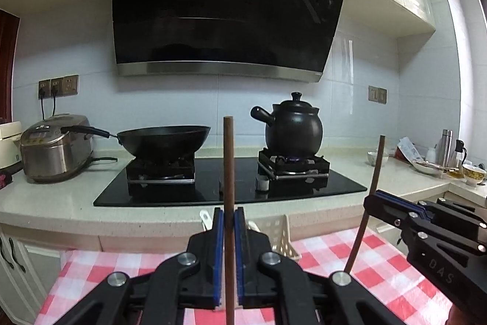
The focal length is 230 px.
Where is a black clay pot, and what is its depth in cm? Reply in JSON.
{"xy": [294, 125], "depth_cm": 70.8}
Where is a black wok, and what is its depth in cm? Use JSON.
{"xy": [159, 143], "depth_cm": 60.8}
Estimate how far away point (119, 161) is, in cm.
90.6
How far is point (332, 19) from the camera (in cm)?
74.8
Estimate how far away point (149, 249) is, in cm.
47.3
